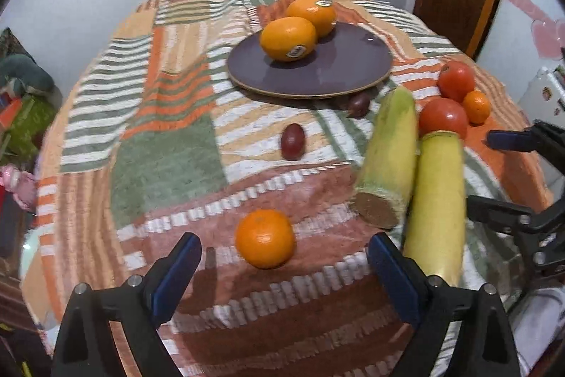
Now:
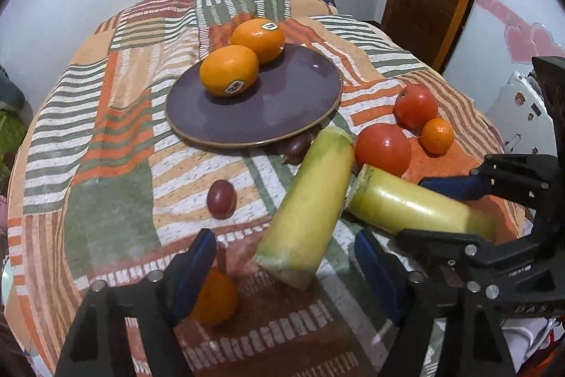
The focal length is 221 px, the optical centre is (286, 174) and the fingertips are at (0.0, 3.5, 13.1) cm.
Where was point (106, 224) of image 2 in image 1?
[166, 168]
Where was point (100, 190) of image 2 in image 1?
[155, 142]
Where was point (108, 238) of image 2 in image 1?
[167, 182]
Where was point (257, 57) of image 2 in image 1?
[315, 27]
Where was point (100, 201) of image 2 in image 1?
[156, 150]
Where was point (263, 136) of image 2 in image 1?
[329, 90]
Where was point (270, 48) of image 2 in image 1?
[324, 22]
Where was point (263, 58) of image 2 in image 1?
[319, 30]
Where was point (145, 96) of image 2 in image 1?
[201, 61]
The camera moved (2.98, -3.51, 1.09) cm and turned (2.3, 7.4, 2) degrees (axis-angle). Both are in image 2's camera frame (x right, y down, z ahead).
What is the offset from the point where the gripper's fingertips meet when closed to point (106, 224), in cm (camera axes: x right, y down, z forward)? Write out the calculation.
Match in image 1: (166, 168)
Lens distortion: too large to triangulate
Depth ≈ 13.0 cm
Right of the camera ≈ -14.4 cm
Down from the camera ≈ 4.0 cm
Offset = (right, down, depth) - fingertips = (-14.4, 4.0, 13.0) - (0.0, 3.5, 13.1) = (-14.4, 0.5, -0.1) cm
Between the fingers? no
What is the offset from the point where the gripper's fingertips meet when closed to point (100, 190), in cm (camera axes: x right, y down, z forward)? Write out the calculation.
Match in image 1: (155, 142)
Lens distortion: too large to triangulate
Depth ≈ 15.2 cm
Right of the camera ≈ -17.6 cm
Down from the camera ≈ 1.6 cm
Offset = (right, down, depth) - fingertips = (-17.6, 1.6, 15.2) - (0.0, 3.5, 13.1) = (-17.6, -1.9, 2.1) cm
Between the fingers? no
